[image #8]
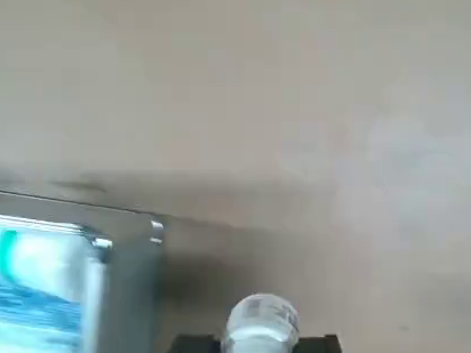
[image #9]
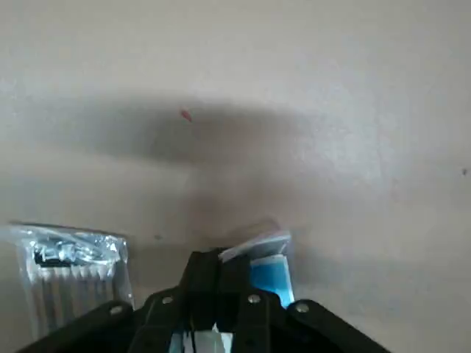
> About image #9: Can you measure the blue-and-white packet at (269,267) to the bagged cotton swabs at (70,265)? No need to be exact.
13 cm
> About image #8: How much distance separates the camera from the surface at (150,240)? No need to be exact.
34 cm
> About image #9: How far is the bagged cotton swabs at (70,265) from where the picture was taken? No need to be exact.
18 cm
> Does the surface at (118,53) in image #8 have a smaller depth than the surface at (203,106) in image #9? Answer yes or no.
no
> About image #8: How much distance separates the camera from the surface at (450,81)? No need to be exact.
34 cm
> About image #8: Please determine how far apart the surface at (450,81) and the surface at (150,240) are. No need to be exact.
27 cm
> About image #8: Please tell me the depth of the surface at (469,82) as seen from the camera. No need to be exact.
34 cm
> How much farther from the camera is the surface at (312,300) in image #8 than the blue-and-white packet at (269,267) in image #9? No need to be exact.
18 cm
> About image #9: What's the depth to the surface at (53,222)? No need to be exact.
18 cm
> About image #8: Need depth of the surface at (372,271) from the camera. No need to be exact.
34 cm
